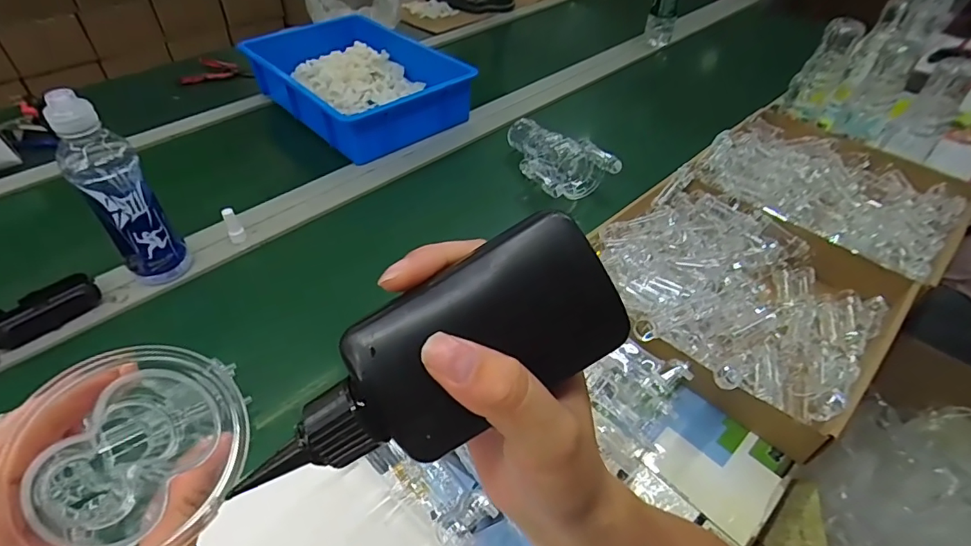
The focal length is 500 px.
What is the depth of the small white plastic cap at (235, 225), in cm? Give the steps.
Edge pixels: (228, 207), (240, 243)
Physical size ≈ 5.2 cm
Size in pixels = √((240 - 228)² + (243 - 207)²) = 38 px
Distance = focal length · physical size / size in pixels = 500 · 5.2 / 38 = 68.4 cm
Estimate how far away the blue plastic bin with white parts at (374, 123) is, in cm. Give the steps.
Edge pixels: (251, 38), (449, 128)
Physical size ≈ 41.2 cm
Size in pixels = √((449 - 251)² + (128 - 38)²) = 217 px
Distance = focal length · physical size / size in pixels = 500 · 41.2 / 217 = 94.9 cm
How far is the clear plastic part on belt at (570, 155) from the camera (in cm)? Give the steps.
Edge pixels: (507, 133), (620, 171)
Physical size ≈ 19.3 cm
Size in pixels = √((620 - 507)² + (171 - 133)²) = 119 px
Distance = focal length · physical size / size in pixels = 500 · 19.3 / 119 = 81.1 cm
